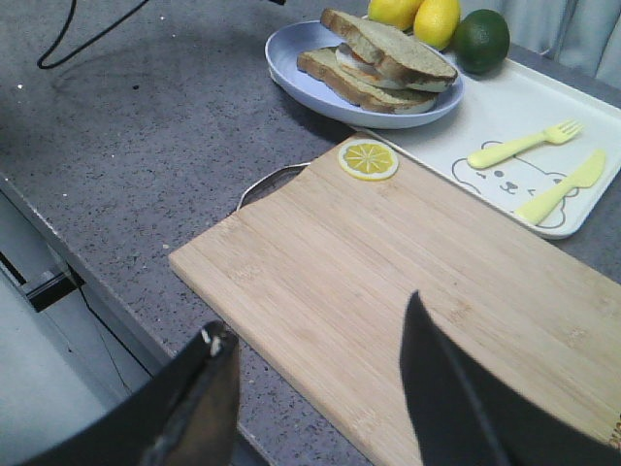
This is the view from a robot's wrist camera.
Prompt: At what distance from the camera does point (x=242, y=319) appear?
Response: 33.2 centimeters

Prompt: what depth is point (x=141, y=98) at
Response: 52.1 centimeters

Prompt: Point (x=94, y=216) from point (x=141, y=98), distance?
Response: 17.4 centimeters

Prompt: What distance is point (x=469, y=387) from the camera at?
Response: 7.9 centimeters

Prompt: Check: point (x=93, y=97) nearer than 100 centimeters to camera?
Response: yes

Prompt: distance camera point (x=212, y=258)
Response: 36.5 centimeters

